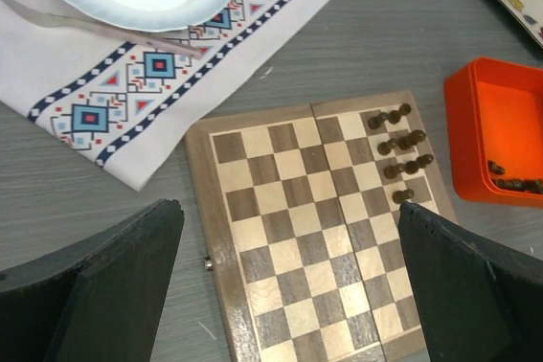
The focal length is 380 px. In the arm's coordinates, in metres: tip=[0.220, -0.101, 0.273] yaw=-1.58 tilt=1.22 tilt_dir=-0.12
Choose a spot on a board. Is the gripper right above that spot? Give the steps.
Board: at (300, 213)
Going straight down, the gripper lands at: (224, 257)
Offset right in the image ≈ 0.075 m
Offset up in the image ≈ 0.046 m
Image right, in the arm's axes = (cos(yaw), sin(yaw)) = (cos(-1.58), sin(-1.58)) = (-0.009, -1.000)
Image up, in the arm's axes = (-sin(yaw), cos(yaw)) = (1.000, -0.009)
Move = offset right × image right + offset up × image up = 0.075 × (-0.009, -1.000) + 0.046 × (1.000, -0.009) = (0.045, -0.075) m
Goal = tip + move = (0.220, -0.101) + (0.045, -0.075) = (0.265, -0.176) m
Length of the move = √(0.045² + (-0.075)²) = 0.087 m
Lined up (within 0.02 m)? 0.087 ≥ 0.02, so no
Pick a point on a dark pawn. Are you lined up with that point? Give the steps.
Dark pawn: at (417, 136)
Going straight down, the gripper lands at: (224, 257)
Offset right in the image ≈ 0.202 m
Offset up in the image ≈ 0.131 m
Image right, in the arm's axes = (cos(yaw), sin(yaw)) = (cos(-1.58), sin(-1.58)) = (-0.009, -1.000)
Image up, in the arm's axes = (-sin(yaw), cos(yaw)) = (1.000, -0.009)
Move = offset right × image right + offset up × image up = 0.202 × (-0.009, -1.000) + 0.131 × (1.000, -0.009) = (0.129, -0.203) m
Goal = tip + move = (0.220, -0.101) + (0.129, -0.203) = (0.349, -0.304) m
Length of the move = √(0.129² + (-0.203)²) = 0.241 m
Lined up (within 0.02 m)? 0.241 ≥ 0.02, so no
